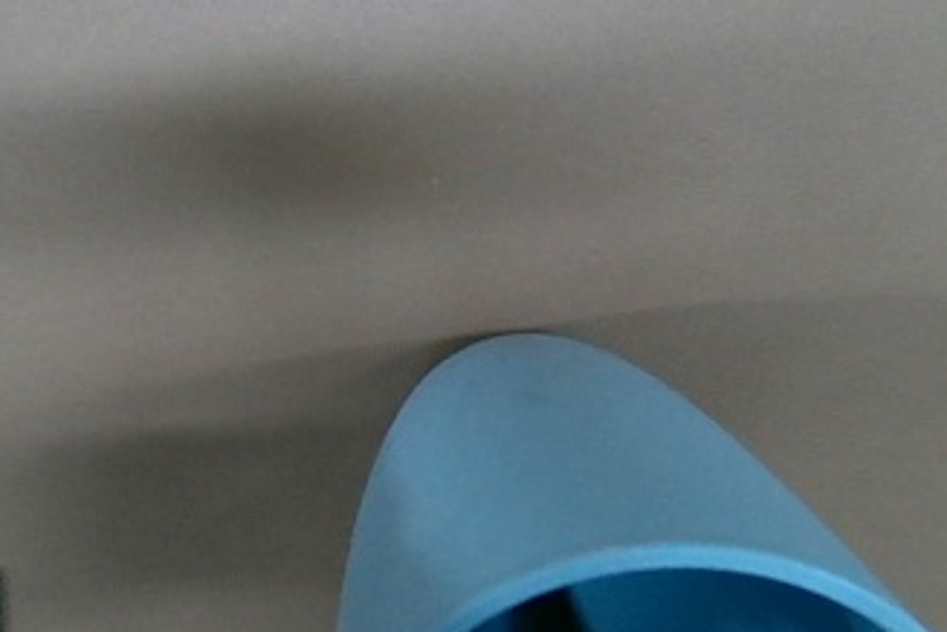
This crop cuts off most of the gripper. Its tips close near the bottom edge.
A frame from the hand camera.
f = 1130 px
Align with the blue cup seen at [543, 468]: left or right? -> right
